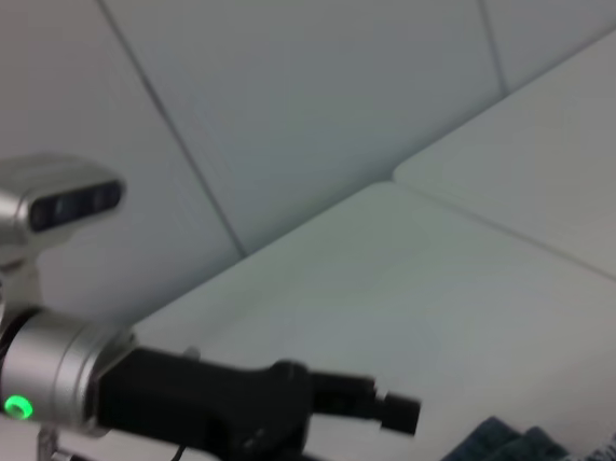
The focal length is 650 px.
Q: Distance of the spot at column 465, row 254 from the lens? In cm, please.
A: Roughly 59.3 cm
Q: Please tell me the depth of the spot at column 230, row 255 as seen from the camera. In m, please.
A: Roughly 0.756 m
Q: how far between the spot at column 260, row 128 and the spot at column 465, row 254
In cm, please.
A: Roughly 26.6 cm
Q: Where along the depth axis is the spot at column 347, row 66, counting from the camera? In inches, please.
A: Roughly 28.7 in
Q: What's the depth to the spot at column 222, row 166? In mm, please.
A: Roughly 714 mm
